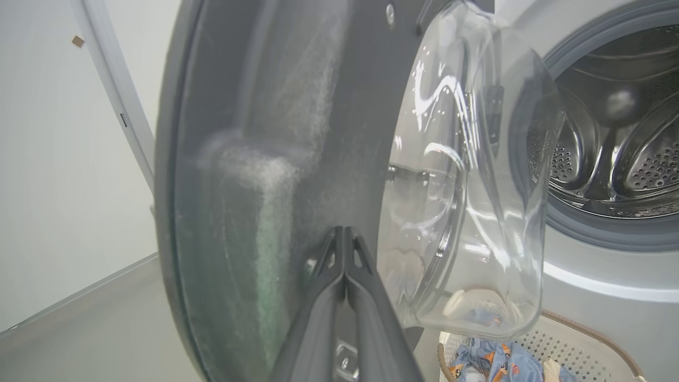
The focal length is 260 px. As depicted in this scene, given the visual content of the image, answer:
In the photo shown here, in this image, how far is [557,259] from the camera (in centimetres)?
44.3

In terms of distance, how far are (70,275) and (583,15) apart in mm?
1375

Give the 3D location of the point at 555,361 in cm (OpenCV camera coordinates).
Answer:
(40.7, 33.1, 47.4)

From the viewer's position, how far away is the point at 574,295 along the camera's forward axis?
0.429 m

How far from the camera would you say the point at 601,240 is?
1.281ft

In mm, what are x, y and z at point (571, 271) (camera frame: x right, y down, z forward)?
(394, 147, 435)

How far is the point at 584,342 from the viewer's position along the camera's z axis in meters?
0.431

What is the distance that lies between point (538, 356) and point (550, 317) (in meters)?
0.097

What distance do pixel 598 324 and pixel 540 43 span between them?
0.462 meters

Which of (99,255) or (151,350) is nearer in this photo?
(151,350)

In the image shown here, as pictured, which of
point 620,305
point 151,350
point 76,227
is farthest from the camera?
point 76,227

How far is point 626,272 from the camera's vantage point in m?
0.383

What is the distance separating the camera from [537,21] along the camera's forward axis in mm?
341

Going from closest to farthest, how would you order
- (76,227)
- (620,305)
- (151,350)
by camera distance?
(620,305)
(151,350)
(76,227)

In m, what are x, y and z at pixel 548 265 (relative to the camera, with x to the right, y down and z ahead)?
(0.365, 0.141, 0.451)

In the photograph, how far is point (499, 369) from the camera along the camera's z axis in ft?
1.443

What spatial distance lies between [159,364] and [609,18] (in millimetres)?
1014

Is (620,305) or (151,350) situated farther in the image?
(151,350)

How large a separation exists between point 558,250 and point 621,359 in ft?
0.612

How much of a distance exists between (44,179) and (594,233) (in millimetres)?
1292

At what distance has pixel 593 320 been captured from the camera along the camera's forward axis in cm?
42.2

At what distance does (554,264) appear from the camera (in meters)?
0.449
